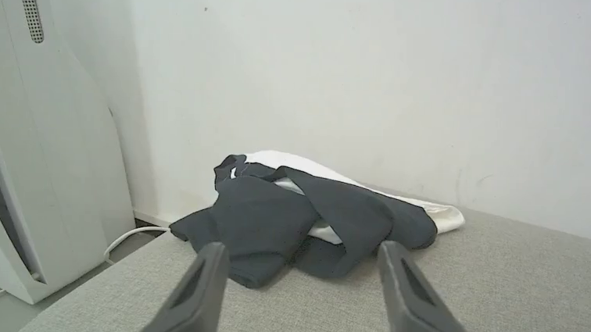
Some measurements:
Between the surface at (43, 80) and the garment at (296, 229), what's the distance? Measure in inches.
24.5 in
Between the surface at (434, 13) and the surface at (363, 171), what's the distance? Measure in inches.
11.5 in
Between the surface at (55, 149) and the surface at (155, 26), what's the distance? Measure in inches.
12.5 in
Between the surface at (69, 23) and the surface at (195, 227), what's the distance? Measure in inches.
32.1 in
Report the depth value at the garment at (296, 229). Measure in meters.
0.333 m
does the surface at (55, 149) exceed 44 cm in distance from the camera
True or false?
true
